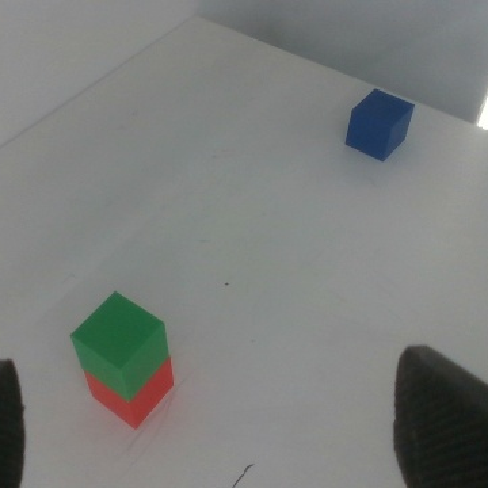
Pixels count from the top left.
<question>Is it a move to the right to line the TCP up with the green cube?</question>
<answer>No</answer>
<question>if the hand moves 130 mm straight ahead, does it still fall short of the green cube</question>
<answer>Yes</answer>
